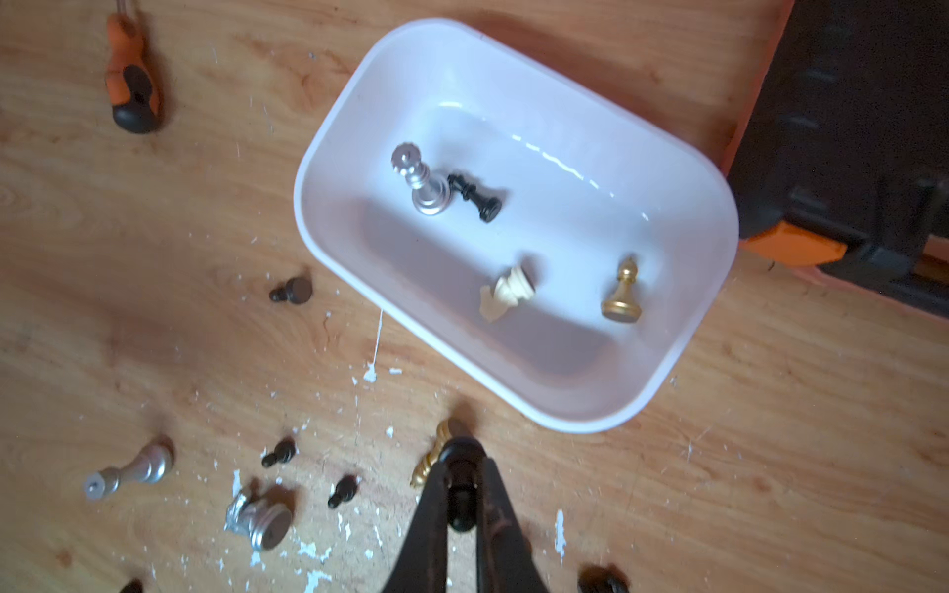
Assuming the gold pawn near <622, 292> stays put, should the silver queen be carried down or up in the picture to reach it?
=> down
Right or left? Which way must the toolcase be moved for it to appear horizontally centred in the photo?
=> left
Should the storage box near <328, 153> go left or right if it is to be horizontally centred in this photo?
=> right
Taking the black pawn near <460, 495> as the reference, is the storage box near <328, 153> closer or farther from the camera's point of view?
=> farther
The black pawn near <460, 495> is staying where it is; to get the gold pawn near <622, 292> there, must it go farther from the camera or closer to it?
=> closer
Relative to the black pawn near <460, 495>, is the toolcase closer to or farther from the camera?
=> farther
